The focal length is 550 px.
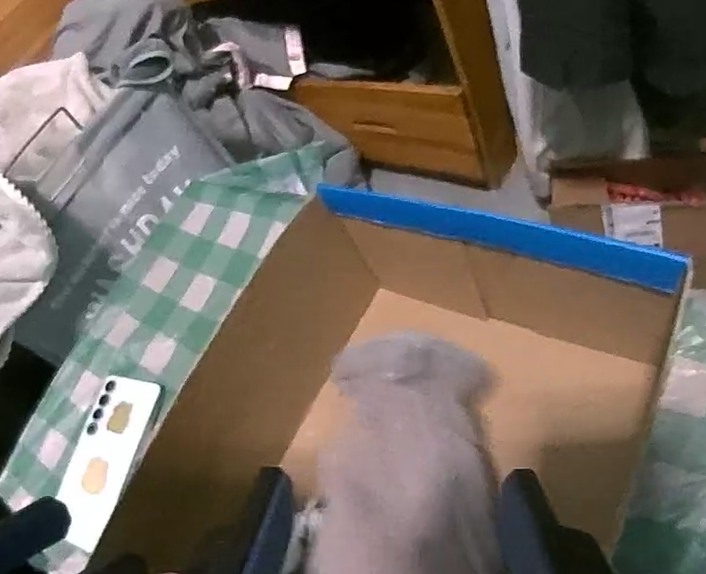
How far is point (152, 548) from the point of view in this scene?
284 mm

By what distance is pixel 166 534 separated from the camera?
291 mm

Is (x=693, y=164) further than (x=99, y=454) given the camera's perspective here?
Yes

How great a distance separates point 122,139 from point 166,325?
0.739 ft

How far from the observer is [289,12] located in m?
0.989

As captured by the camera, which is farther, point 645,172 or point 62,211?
point 645,172

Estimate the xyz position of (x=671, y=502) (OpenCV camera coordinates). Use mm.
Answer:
(173, 114, 244)

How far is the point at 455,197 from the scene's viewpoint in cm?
94.5

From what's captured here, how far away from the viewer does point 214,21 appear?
0.938m

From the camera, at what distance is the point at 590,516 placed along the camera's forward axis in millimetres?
265

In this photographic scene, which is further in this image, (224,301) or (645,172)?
(645,172)

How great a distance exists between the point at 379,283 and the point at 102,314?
1.013ft

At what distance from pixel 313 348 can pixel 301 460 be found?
7.7 centimetres

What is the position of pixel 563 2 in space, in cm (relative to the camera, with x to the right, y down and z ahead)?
(19.1, -27.5, 44.1)

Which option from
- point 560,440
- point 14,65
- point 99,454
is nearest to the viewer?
point 560,440

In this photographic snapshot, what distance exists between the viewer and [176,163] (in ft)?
2.019

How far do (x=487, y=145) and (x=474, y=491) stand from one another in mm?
694

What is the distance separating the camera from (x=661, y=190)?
64.0 centimetres

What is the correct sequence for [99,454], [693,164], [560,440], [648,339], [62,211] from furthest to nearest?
[693,164] > [62,211] > [99,454] > [560,440] > [648,339]

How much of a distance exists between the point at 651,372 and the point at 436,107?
61.3cm

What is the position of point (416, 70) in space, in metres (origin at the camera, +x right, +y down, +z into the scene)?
(0.120, -0.433, 1.029)

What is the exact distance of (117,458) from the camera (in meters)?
0.426

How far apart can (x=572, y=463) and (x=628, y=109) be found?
61.9cm
